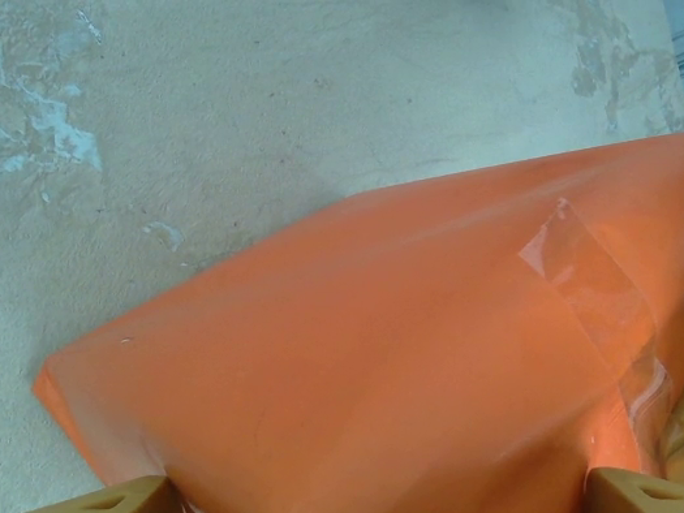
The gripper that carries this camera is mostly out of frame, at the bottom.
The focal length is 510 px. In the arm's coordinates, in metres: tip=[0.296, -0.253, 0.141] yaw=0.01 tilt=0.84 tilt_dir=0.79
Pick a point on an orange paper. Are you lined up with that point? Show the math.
Orange paper: at (382, 397)
Going straight down, the gripper lands at: (377, 494)
Offset right in the image ≈ -0.012 m
Offset up in the image ≈ 0.019 m
Image right, in the arm's axes = (cos(yaw), sin(yaw)) = (cos(0.01), sin(0.01)) = (1.000, 0.010)
Image up, in the arm's axes = (-sin(yaw), cos(yaw)) = (-0.010, 1.000)
Move = offset right * image right + offset up * image up = -0.012 * (1.000, 0.010) + 0.019 * (-0.010, 1.000) = (-0.012, 0.019) m
Target = tip + move = (0.296, -0.253) + (-0.012, 0.019) = (0.284, -0.234) m
Length of the move = sqrt((-0.012)^2 + 0.019^2) = 0.022 m
Lined up (within 0.02 m)? 0.022 >= 0.02, so no
